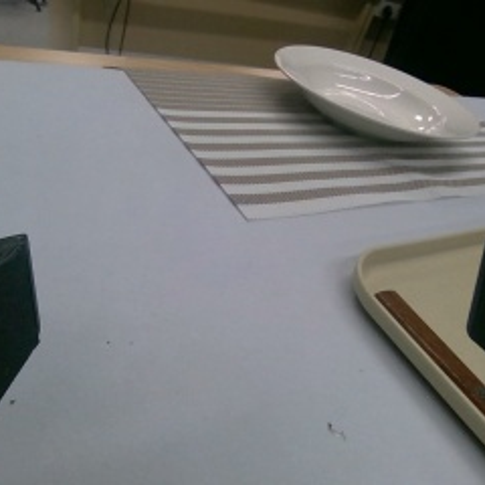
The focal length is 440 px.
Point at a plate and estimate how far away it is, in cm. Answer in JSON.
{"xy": [382, 104], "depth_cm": 48.8}
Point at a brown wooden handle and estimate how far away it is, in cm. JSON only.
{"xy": [407, 318], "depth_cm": 21.0}
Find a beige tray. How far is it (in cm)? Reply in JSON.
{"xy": [427, 267], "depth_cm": 26.6}
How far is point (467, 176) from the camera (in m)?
0.412
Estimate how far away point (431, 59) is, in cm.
141.1
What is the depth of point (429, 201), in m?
0.352
